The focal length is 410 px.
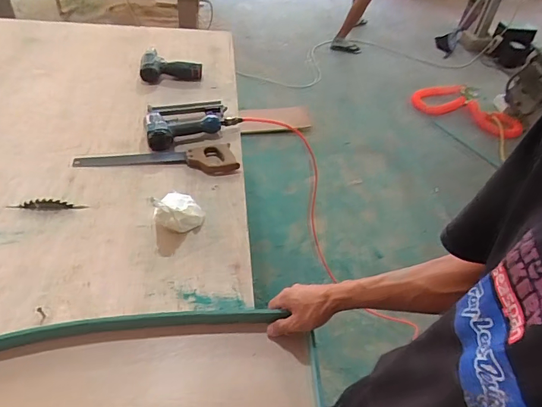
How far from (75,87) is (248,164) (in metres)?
1.05

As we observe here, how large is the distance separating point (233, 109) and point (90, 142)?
382 millimetres

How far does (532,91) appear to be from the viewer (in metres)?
2.21

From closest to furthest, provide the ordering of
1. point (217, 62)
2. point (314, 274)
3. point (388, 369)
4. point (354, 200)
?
point (388, 369) < point (217, 62) < point (314, 274) < point (354, 200)

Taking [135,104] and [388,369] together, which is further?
[135,104]

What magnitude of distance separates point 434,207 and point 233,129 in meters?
1.35

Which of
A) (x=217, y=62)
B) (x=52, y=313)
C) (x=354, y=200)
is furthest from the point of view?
(x=354, y=200)

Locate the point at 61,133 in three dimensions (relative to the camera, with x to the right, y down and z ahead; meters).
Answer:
(-0.531, -0.177, 1.040)

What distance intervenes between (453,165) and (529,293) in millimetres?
2152

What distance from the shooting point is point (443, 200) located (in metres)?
2.07

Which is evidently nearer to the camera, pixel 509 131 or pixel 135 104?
pixel 135 104

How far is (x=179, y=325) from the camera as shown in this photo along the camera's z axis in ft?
2.22

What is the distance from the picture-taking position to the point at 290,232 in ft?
6.21

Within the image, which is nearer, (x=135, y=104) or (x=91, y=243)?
(x=91, y=243)

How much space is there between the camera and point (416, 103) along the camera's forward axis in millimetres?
2598

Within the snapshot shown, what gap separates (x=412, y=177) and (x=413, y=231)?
0.39 meters

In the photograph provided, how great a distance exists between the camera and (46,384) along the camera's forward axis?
1.945 feet

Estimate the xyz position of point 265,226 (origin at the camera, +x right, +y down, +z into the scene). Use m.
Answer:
(-0.023, 0.105, 1.887)

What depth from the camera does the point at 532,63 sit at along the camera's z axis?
226.2 centimetres

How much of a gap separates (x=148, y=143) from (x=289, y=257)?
973 millimetres

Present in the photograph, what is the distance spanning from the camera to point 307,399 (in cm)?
62.4

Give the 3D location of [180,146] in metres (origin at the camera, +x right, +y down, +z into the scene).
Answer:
(-0.231, -0.146, 1.045)

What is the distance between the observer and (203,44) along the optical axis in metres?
1.36
